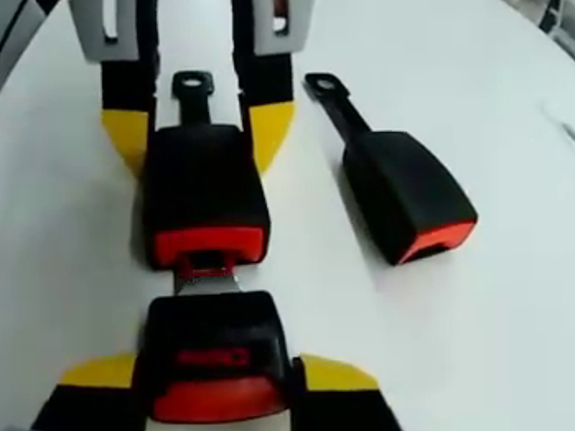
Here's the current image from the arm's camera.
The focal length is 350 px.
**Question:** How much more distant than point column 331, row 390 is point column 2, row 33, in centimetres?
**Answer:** 14.3

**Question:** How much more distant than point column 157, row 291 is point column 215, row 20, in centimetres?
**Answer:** 15.7

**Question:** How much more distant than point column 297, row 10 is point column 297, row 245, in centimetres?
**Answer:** 4.5

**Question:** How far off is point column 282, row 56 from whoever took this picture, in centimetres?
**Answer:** 13.2

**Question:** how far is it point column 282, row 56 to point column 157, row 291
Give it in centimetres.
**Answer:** 11.1

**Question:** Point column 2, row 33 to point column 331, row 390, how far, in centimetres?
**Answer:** 40.3

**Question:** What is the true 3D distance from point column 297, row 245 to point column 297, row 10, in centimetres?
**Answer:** 10.4

